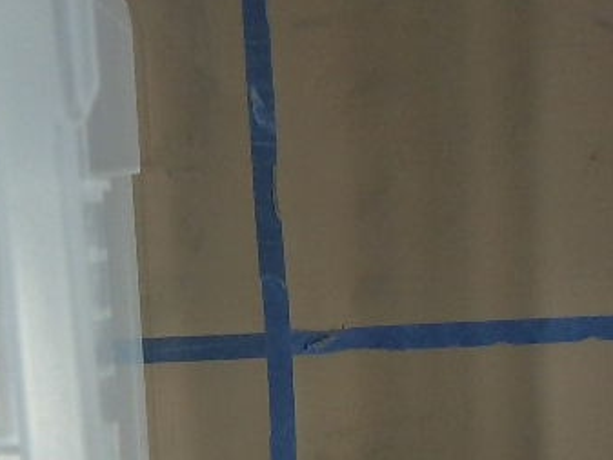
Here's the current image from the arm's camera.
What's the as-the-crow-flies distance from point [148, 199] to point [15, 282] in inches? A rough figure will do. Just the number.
6
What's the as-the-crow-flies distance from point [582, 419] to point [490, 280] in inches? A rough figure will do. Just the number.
3
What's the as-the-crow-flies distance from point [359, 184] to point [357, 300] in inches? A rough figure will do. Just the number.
2
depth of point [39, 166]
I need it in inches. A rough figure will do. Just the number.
7
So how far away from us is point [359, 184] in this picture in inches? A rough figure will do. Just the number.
13
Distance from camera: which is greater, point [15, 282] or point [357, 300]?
point [357, 300]
